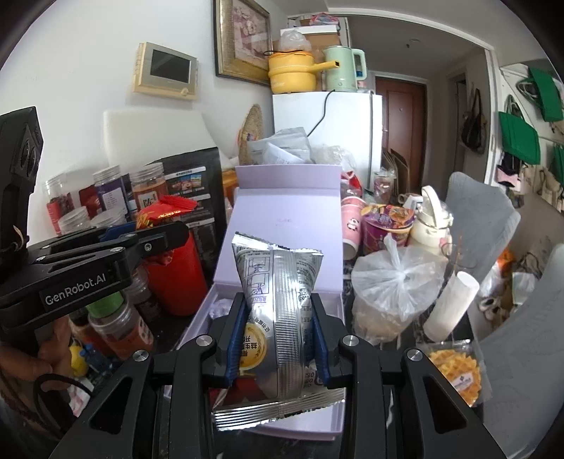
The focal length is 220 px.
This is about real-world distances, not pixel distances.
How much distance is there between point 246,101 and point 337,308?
909mm

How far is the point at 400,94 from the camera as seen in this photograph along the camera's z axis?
2552mm

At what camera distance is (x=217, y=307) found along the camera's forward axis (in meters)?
0.334

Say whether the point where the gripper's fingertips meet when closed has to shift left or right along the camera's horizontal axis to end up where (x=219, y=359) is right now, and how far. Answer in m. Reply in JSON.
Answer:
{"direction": "left", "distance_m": 0.021}

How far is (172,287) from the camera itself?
1.104 feet

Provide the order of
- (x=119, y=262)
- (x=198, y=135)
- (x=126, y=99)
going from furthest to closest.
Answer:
(x=198, y=135) → (x=126, y=99) → (x=119, y=262)

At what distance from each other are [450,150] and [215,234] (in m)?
3.196

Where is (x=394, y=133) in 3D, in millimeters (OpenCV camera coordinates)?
(1995, -1813, 2970)

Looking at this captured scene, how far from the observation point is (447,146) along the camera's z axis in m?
2.103

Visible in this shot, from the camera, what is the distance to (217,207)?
420 millimetres

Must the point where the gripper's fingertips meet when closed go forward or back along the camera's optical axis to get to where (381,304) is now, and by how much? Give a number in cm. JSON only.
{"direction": "forward", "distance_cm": 13.8}

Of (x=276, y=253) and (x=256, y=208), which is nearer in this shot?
(x=276, y=253)

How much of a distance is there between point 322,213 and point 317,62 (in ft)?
2.882

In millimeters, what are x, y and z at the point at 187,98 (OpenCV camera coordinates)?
(-267, -422, 504)

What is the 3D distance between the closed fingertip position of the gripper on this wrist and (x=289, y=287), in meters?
0.030

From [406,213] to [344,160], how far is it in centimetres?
32.4

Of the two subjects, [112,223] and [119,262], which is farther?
[112,223]

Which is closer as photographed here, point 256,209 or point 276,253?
point 276,253

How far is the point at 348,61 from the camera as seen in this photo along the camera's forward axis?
0.692 meters

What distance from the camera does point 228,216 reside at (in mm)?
457

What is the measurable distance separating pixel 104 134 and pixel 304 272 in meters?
0.510

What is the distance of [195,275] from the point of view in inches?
14.34

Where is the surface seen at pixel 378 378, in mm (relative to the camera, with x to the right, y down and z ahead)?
(31, 42, 52)

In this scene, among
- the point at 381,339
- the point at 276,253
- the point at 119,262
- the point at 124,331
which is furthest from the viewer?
the point at 381,339

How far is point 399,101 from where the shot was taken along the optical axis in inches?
103.62

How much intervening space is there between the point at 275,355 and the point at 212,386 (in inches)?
1.19

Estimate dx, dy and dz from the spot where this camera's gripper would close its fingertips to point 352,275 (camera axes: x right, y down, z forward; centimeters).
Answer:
(11.8, 1.9, 19.9)
